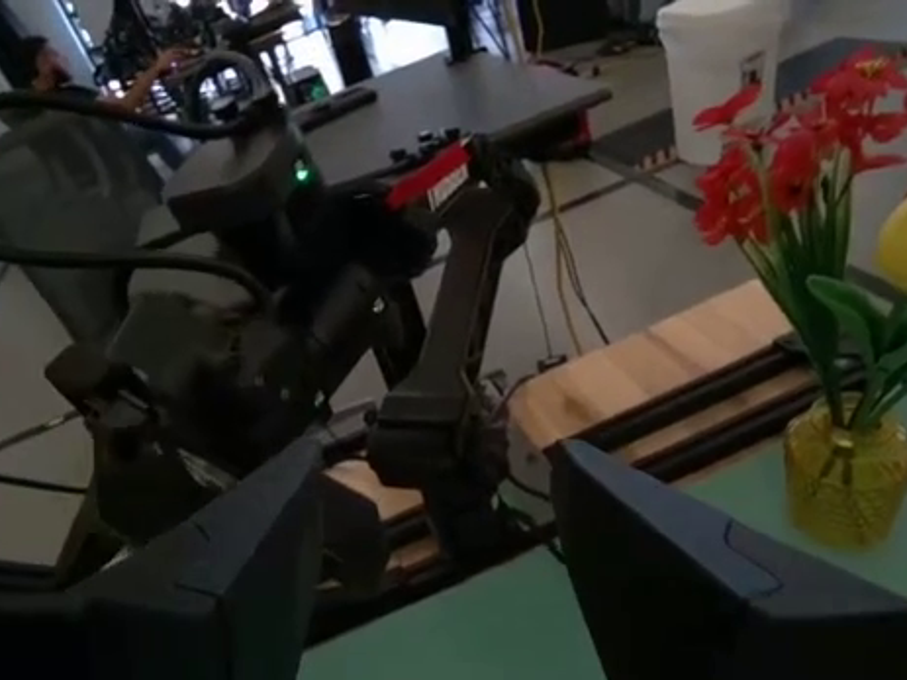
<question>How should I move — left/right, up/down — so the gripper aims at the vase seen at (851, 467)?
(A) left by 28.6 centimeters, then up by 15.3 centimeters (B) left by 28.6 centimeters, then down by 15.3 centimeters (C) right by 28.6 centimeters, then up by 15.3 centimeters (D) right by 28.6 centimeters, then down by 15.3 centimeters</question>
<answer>(D) right by 28.6 centimeters, then down by 15.3 centimeters</answer>
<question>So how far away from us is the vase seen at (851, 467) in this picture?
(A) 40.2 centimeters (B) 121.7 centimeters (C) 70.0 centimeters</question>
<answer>(A) 40.2 centimeters</answer>
